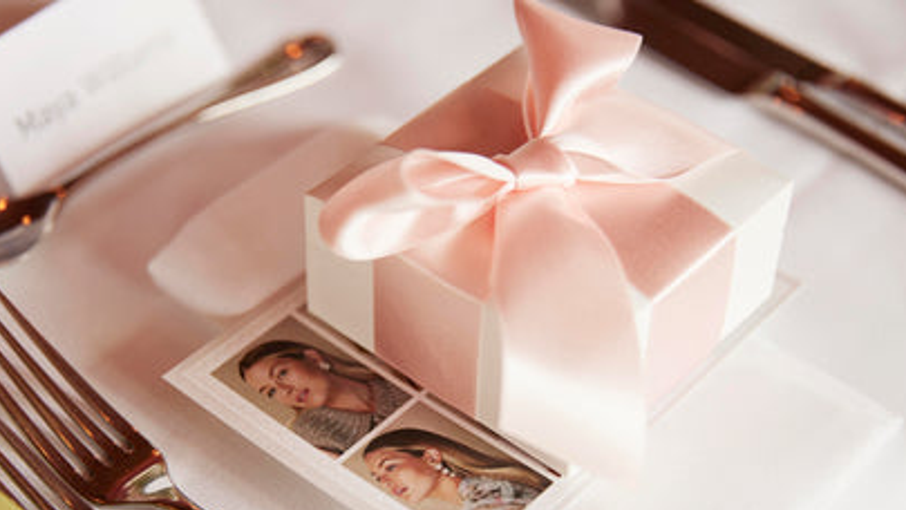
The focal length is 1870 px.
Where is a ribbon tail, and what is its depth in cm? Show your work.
Position in the image: (567, 336)
Edges: (533, 193), (600, 473)
Span in pixels = sqrt((600 - 533)^2 + (473 - 193)^2) = 288 px
Actual span: about 7.1 cm
Depth = focal length * actual span / span in pixels = 1870 * 7.1 / 288 = 46.1 cm
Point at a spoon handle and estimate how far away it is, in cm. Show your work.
Position in the image: (231, 97)
Edges: (61, 186), (334, 45)
Span in pixels = sqrt((334 - 61)^2 + (186 - 45)^2) = 307 px
Actual span: about 10.2 cm
Depth = focal length * actual span / span in pixels = 1870 * 10.2 / 307 = 62.1 cm
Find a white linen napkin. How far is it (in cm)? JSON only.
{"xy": [694, 446], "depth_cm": 49.3}
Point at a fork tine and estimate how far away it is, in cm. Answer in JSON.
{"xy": [12, 401], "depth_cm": 50.4}
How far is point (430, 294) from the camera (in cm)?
47.1
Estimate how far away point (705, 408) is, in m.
0.501
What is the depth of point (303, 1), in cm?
65.5
